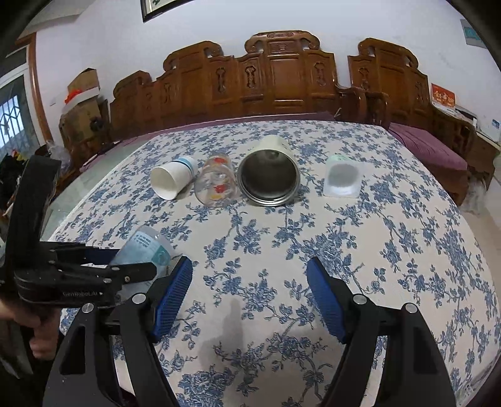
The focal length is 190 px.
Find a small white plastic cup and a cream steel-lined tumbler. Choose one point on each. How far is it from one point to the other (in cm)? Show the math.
Small white plastic cup: at (341, 176), depth ≈ 27.6 cm
Cream steel-lined tumbler: at (269, 174), depth ≈ 29.8 cm
Gap across the image ≈ 11.3 cm
Depth gap = 29.8 − 27.6 = 2.2 cm
Distance = √(gap across the image² + depth gap²) = √(11.3² + 2.2²) = 11.5 cm
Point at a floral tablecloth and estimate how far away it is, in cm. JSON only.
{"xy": [344, 237], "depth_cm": 22.9}
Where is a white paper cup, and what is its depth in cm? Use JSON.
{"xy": [172, 180], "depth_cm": 32.8}
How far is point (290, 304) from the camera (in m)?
0.18
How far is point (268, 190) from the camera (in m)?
0.30
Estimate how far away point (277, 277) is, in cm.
20.2
